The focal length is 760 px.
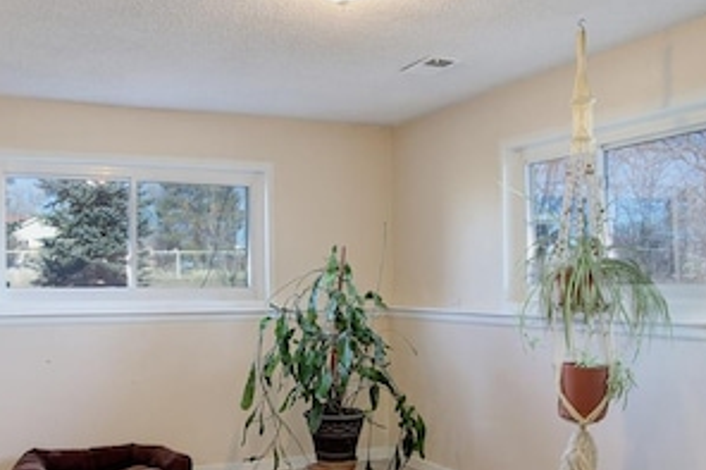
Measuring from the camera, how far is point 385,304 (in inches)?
199

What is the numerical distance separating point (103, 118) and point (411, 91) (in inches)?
70.1

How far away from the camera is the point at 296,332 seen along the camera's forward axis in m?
4.32

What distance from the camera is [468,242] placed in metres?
4.50

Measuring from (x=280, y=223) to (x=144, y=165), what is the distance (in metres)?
0.93

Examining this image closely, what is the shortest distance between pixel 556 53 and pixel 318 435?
2249 millimetres

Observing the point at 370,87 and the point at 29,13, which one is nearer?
the point at 29,13

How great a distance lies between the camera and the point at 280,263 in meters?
4.85

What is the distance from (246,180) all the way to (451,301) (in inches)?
58.8

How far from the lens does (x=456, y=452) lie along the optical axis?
4.49 meters

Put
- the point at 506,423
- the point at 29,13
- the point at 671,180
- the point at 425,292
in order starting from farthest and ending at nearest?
the point at 425,292 > the point at 506,423 > the point at 671,180 > the point at 29,13

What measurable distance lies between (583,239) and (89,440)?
9.53ft

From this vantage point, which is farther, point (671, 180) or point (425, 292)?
point (425, 292)

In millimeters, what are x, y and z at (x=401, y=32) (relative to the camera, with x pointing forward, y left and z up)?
(3323, -188, 842)

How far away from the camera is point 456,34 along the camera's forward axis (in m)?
3.38

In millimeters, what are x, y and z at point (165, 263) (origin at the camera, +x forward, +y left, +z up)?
(4628, 1172, -182)

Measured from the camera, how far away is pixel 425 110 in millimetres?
4803

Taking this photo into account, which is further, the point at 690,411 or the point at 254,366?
the point at 254,366

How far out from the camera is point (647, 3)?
10.1 feet

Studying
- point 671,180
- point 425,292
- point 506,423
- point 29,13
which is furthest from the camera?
point 425,292

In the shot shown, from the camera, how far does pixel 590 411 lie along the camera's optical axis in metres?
3.02

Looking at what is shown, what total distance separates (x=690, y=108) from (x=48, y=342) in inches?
133

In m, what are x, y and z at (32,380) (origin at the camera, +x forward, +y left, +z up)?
(4.09, 1.82, -0.82)
